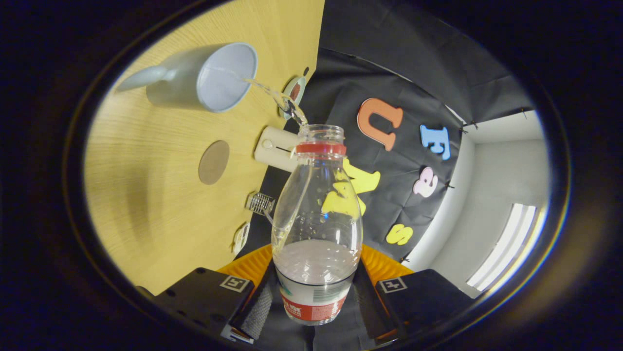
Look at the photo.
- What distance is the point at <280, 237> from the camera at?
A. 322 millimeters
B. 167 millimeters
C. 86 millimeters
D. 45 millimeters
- C.
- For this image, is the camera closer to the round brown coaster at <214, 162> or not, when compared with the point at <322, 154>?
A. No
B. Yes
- A.
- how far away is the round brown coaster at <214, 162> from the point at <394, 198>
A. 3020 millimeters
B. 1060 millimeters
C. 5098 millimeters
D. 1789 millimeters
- B.
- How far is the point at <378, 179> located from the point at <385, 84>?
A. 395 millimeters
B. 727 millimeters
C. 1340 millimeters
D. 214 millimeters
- B.
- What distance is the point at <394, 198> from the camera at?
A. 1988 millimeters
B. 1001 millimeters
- B.
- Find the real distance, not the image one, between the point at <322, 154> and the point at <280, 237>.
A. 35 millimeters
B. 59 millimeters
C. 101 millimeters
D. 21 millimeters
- B.
